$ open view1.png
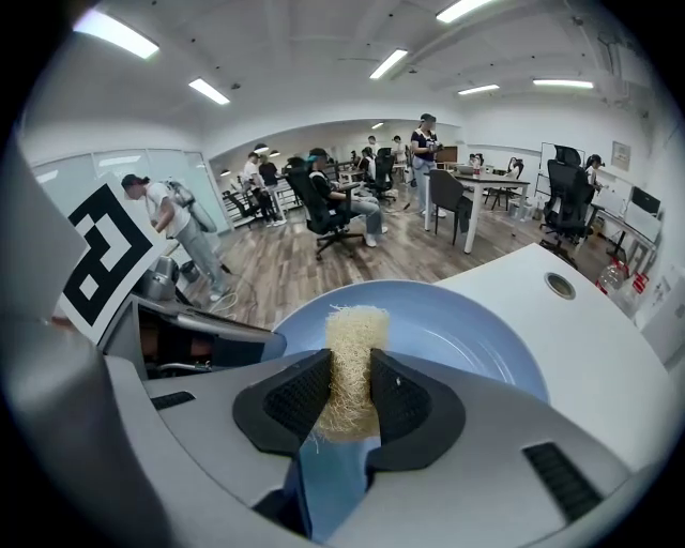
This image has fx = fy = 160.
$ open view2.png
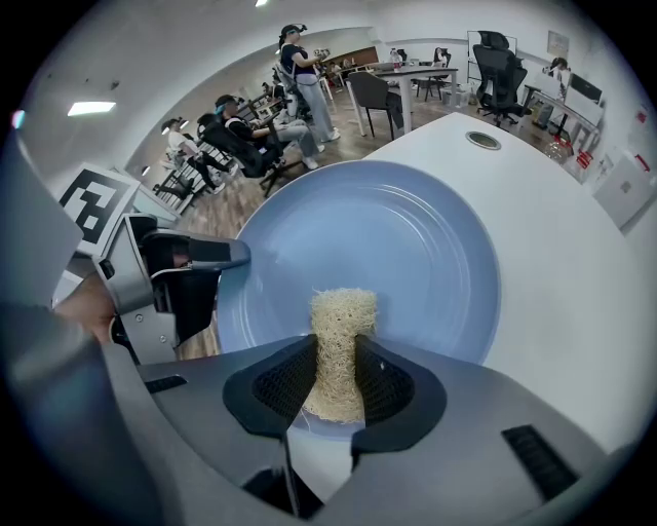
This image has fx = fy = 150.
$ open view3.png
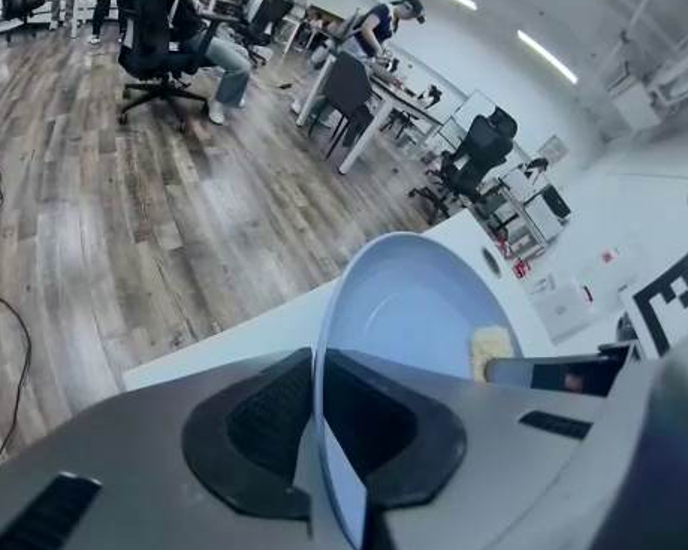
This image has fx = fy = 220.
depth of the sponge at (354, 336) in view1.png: 0.10 m
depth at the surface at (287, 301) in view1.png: 1.36 m
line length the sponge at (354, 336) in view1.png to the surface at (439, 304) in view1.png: 0.11 m
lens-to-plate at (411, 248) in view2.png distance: 0.13 m
